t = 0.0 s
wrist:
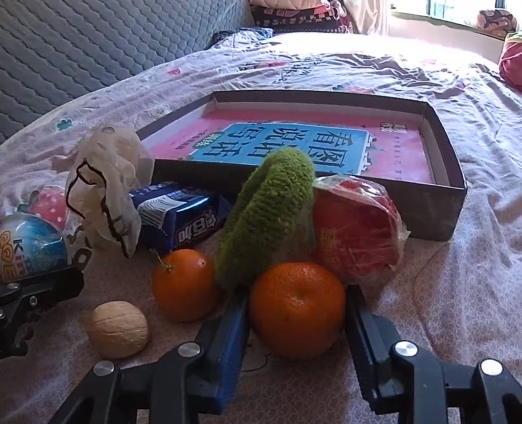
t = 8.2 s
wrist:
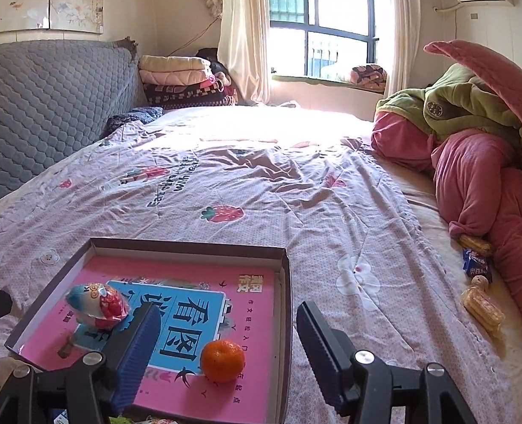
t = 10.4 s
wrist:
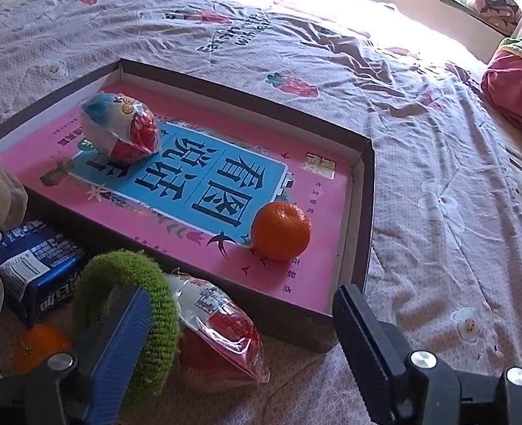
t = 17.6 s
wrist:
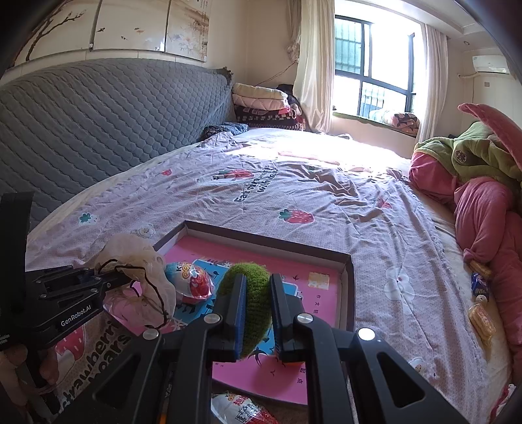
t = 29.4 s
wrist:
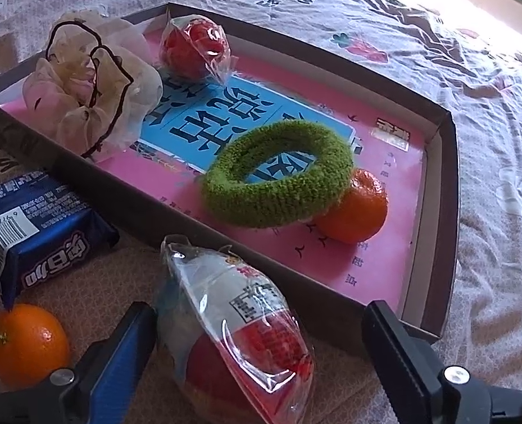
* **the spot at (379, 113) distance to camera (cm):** 28
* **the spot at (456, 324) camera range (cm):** 16
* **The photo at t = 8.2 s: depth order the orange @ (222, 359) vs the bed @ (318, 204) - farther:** bed
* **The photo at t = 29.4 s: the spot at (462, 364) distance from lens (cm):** 15
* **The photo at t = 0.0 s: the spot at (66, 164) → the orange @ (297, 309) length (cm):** 38
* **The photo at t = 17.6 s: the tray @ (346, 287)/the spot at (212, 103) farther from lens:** spot at (212, 103)
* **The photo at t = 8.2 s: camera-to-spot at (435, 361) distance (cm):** 21
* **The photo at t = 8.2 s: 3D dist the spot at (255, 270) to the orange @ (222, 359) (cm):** 15
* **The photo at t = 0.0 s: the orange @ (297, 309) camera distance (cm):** 10
